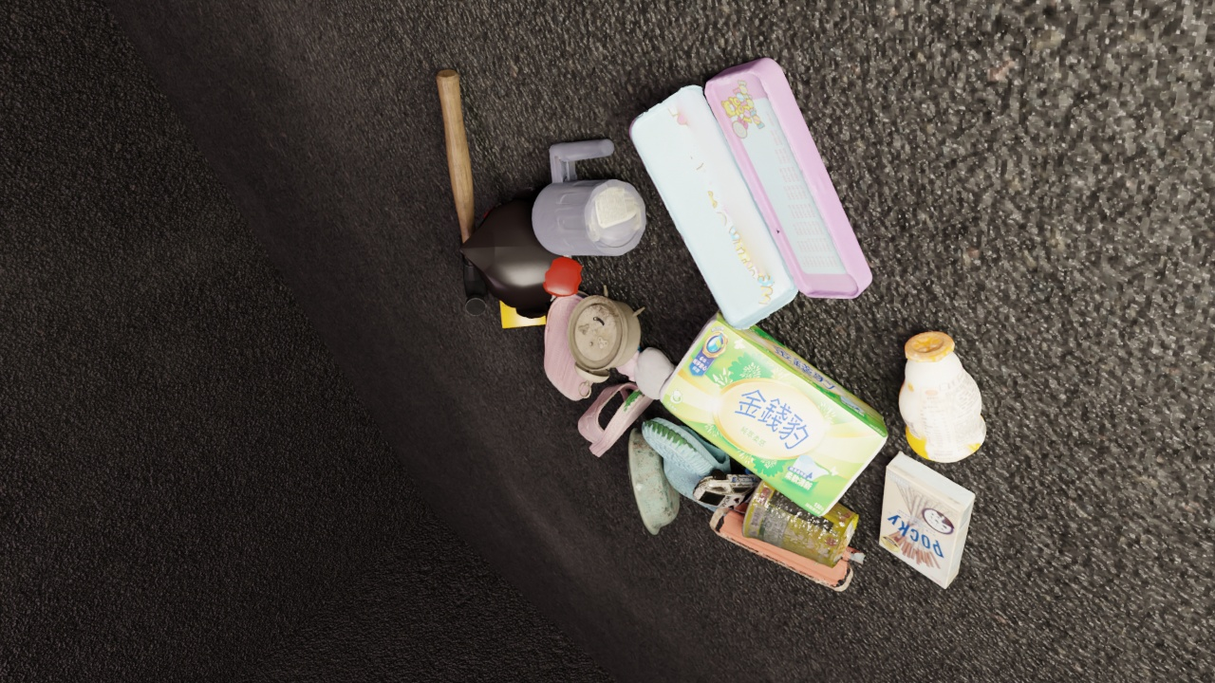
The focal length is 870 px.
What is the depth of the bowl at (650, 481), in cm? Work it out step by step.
Opposite edges: (632, 429), (667, 525)
Physical span ≈ 14.7 cm
Apparent span = √((667 - 632)² + (525 - 429)²) = 102 px
Depth = focal length × physical span / apparent span = 870 × 14.7 / 102 = 125.4 cm
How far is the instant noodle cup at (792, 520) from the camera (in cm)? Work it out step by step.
Opposite edges: (749, 500), (852, 537)
Physical span ≈ 12.7 cm
Apparent span = √((852 - 749)² + (537 - 500)²) = 109 px
Depth = focal length × physical span / apparent span = 870 × 12.7 / 109 = 101.4 cm
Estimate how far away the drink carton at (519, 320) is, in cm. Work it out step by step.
Opposite edges: (499, 309), (545, 324)
Physical span ≈ 6.9 cm
Apparent span = √((545 - 499)² + (324 - 309)²) = 48 px
Depth = focal length × physical span / apparent span = 870 × 6.9 / 48 = 125.1 cm
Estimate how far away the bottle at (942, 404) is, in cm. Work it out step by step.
Opposite edges: (923, 332), (954, 462)
Physical span ≈ 10.9 cm
Apparent span = √((954 - 923)² + (462 - 332)²) = 134 px
Depth = focal length × physical span / apparent span = 870 × 10.9 / 134 = 70.8 cm
